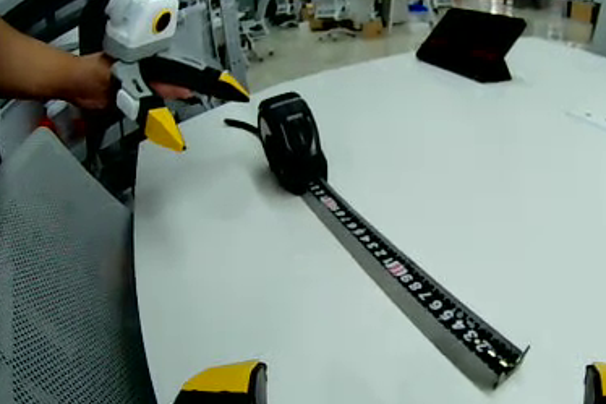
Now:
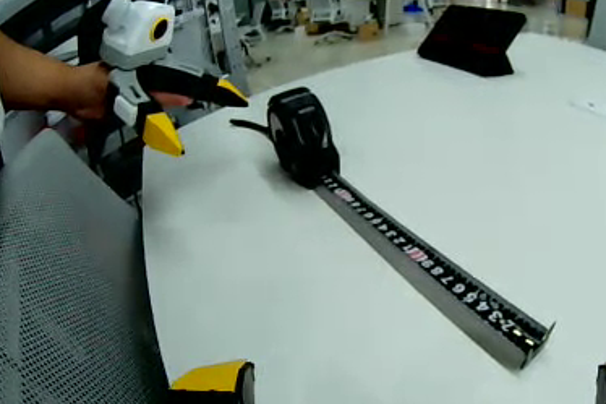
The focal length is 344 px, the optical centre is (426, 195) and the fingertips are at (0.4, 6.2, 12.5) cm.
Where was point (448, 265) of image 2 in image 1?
[426, 280]
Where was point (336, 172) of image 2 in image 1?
[323, 179]
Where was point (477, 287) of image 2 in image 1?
[454, 305]
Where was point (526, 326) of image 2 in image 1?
[500, 347]
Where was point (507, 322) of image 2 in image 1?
[482, 342]
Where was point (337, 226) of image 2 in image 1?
[322, 234]
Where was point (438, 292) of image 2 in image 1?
[415, 308]
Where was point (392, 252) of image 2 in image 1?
[373, 265]
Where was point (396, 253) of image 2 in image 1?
[376, 266]
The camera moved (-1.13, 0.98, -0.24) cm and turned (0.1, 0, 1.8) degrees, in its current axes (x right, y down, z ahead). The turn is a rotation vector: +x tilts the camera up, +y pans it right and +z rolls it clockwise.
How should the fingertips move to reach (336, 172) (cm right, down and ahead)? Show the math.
In image 1: (323, 179)
Lens distortion: too large to triangulate
Depth by eye ~ 31.4 cm
Right of the camera ~ -8.4 cm
Down from the camera ~ -2.1 cm
Offset = (right, down, depth) - fingertips = (-8.4, -2.1, 31.4) - (0.4, 6.2, 12.5) = (-8.8, -8.3, 18.9) cm
Between the fingers? no
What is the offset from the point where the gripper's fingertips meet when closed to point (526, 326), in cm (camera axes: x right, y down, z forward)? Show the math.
In image 1: (500, 347)
Lens distortion: noticeable, but triangulation still works here
With the camera's turn undone = (500, 347) rotated by (-0.1, 0, -1.8) degrees = (505, 345)
Disparity in x = 505 - 526 = -21 px
Pixels from centre = 505 - 426 = 79 px
Depth = (focal length * move right - pixels from centre * move ahead) / disparity = (344 * (-1.13) - 79 * (-0.24)) / (-21) = (-388.72 - (-18.96)) / (-21) = -369.76 / (-21) = 17.6 cm
Right of the camera ~ 5.6 cm
Down from the camera ~ 7.3 cm
Offset = (right, down, depth) - fingertips = (5.6, 7.3, 17.6) - (0.4, 6.2, 12.5) = (5.2, 1.1, 5.1) cm
Between the fingers? no
